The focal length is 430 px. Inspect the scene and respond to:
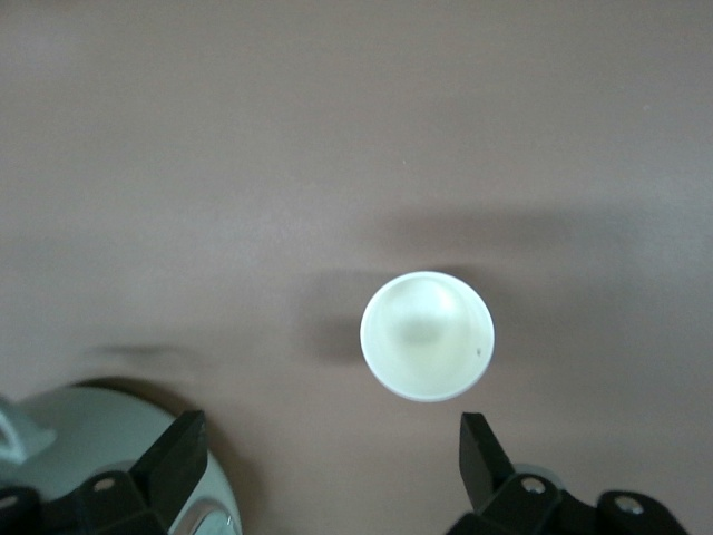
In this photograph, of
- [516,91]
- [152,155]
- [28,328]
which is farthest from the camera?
[28,328]

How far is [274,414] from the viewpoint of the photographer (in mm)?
351

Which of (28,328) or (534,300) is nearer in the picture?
(534,300)

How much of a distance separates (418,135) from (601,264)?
0.167 m

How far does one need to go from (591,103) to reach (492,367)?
0.681 ft

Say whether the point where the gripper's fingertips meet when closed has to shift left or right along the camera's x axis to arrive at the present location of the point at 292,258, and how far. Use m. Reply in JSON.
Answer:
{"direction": "left", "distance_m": 0.043}

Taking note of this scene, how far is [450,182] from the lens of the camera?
324mm

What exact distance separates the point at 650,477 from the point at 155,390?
399mm

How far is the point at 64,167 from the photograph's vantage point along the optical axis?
0.349 meters

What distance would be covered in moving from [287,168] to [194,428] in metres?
0.233

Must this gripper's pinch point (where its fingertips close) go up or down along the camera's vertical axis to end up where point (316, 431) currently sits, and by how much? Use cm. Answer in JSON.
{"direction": "down", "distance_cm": 6.7}

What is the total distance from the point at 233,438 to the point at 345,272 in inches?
6.61

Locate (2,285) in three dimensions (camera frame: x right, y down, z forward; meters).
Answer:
(-0.303, 0.011, 0.363)

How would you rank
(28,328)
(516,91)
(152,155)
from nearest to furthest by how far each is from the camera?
(516,91), (152,155), (28,328)

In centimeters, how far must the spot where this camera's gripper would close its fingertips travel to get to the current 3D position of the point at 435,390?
11.2

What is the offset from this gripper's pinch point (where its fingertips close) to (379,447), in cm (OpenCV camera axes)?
(2.6, 7.8, 18.2)

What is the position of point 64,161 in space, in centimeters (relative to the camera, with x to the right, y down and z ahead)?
(-24.1, -9.1, 34.9)

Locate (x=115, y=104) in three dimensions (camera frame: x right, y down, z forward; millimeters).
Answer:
(-195, -134, 341)

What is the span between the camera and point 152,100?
0.338m

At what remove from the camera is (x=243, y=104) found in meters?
0.332

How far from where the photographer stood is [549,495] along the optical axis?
100 mm

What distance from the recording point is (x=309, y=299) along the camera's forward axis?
1.118 feet

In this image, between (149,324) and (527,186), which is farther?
(149,324)

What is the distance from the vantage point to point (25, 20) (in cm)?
34.2

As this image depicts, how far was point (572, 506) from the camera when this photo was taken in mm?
103

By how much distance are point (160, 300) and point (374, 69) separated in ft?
0.814
